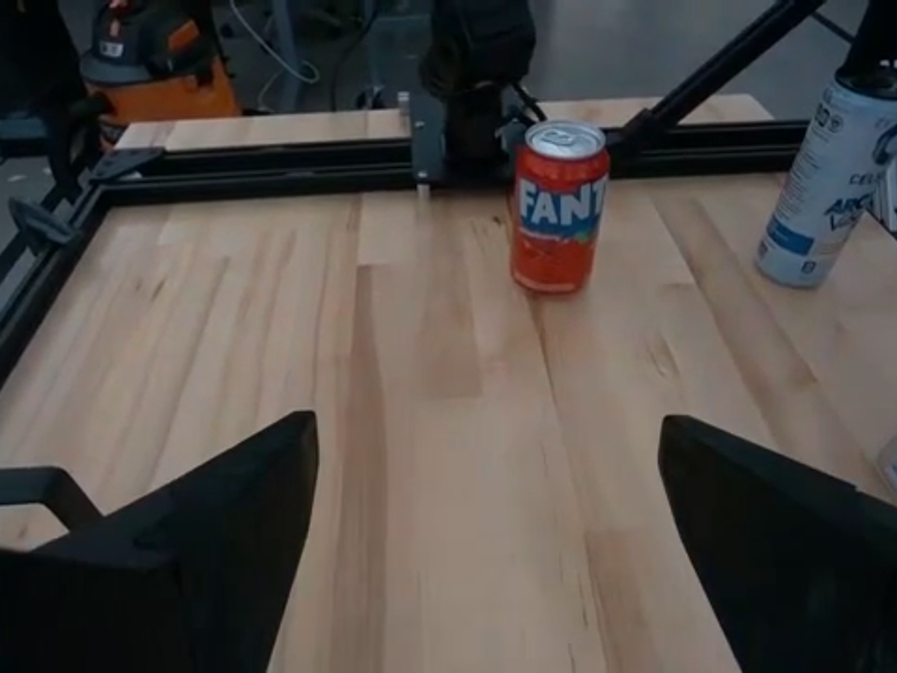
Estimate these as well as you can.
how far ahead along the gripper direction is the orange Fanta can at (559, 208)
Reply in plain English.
Looking down the gripper's axis, the fingertips are behind the orange Fanta can at (559, 208) by 0.329 m.
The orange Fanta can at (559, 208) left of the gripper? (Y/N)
N.
